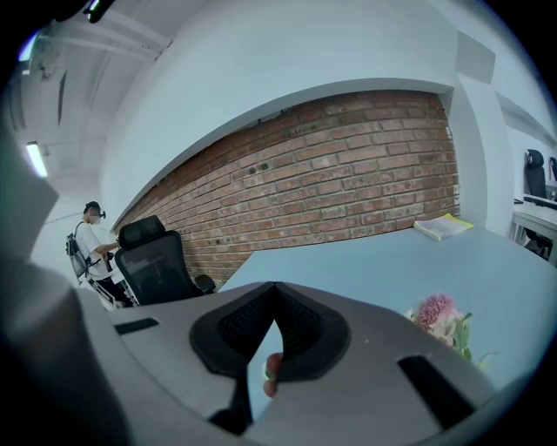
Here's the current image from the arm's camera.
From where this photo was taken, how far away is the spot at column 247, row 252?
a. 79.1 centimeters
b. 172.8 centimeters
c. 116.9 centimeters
a
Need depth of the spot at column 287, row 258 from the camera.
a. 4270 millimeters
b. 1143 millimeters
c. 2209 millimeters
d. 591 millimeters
d
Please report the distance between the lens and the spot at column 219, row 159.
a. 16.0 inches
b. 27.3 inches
b
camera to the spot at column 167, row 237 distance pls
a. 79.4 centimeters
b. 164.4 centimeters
a
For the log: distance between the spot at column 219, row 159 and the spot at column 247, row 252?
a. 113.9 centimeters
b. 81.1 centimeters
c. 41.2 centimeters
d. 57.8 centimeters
d
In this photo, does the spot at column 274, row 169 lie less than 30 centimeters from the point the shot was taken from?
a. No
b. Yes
a
